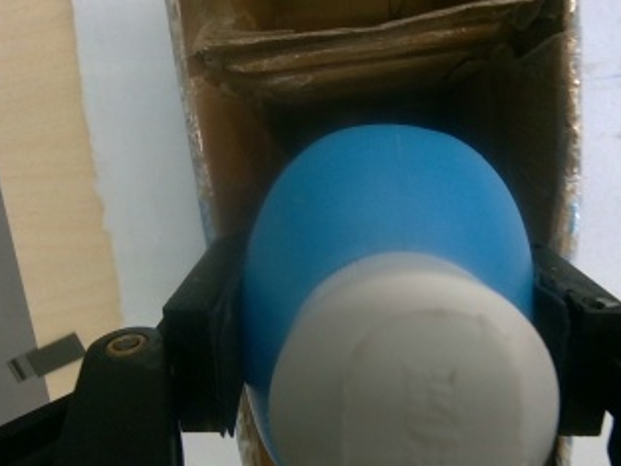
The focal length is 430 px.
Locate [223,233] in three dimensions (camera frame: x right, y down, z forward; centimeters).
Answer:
(-2.2, 0.0, 11.2)

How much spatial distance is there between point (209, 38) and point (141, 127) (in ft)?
0.604

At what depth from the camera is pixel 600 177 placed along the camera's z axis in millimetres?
268

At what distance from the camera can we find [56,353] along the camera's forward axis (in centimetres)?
33.1

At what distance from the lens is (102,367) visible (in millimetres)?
64

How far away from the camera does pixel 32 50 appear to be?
296 mm

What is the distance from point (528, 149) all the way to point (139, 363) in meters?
0.122

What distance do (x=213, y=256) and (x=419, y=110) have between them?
19.6 centimetres

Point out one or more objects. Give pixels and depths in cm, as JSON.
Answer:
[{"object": "white cap", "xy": [413, 375], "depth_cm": 5.5}, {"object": "blue bottle", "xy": [387, 240], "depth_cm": 7.2}]

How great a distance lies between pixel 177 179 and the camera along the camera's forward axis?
290 mm

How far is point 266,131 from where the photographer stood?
0.619ft

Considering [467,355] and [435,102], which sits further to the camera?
[435,102]

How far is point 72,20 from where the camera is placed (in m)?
0.289

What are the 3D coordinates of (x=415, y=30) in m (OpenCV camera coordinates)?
(0.032, -0.061, 0.127)

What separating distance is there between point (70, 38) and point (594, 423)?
1.130 feet

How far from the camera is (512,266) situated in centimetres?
8.0

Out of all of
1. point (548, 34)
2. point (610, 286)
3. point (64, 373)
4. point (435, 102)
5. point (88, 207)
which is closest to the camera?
point (548, 34)

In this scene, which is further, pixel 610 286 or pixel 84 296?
pixel 84 296
